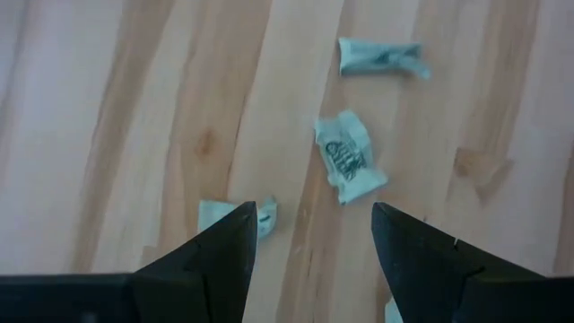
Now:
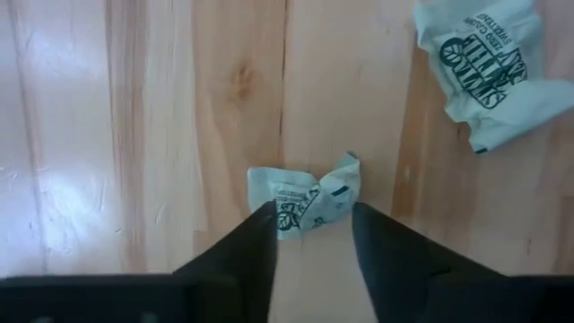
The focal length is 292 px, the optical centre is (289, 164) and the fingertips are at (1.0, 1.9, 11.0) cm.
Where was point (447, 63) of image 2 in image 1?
[329, 153]
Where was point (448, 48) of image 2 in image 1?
[330, 145]
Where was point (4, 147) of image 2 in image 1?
out of view
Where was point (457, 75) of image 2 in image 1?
[334, 161]
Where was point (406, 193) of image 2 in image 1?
[302, 226]
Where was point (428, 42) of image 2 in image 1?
[320, 140]
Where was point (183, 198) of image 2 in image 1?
[141, 220]
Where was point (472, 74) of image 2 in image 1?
[341, 161]
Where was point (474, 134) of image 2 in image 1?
[340, 193]
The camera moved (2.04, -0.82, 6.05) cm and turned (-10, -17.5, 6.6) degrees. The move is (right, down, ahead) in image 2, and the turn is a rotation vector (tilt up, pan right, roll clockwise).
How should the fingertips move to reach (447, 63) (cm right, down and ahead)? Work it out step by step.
In image 1: (329, 153)
Lens distortion: small
With the camera's turn undone = (329, 153) rotated by (10, 17.5, -6.6) degrees = (424, 86)
Shift in x = 424 - 447 = -23 px
Pixels from centre = 424 - 289 = 135 px
Depth = (focal length * move right - pixels from centre * move ahead) / shift = (292 * 2.04 - 135 * 6.05) / (-23) = (595.68 - 816.75) / (-23) = -221.07 / (-23) = 9.6 cm
Right of the camera = (x - centre x) * depth / focal length = (447 - 289) * 9.6 / 292 = 5.2 cm
Down from the camera = (y - centre y) * depth / focal length = (63 - 164) * 9.6 / 292 = -3.3 cm
From the fingertips = (right, down, depth) - fingertips = (5.2, -3.3, 9.6) - (1.0, 1.9, 11.0) = (4.2, -5.2, -1.4) cm
Would the fingertips close on that exact spot? no
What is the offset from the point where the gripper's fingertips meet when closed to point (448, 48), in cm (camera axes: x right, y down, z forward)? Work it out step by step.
In image 1: (330, 145)
Lens distortion: small, but the point shifts too little to triangulate reliably
Estimated depth ≈ 9.0 cm
Right of the camera = (x - centre x) * depth / focal length = (448 - 289) * 9.0 / 292 = 4.9 cm
Down from the camera = (y - centre y) * depth / focal length = (48 - 164) * 9.0 / 292 = -3.6 cm
From the fingertips = (right, down, depth) - fingertips = (4.9, -3.6, 9.0) - (1.0, 1.9, 11.0) = (3.9, -5.5, -2.0) cm
Would the fingertips close on that exact spot? no
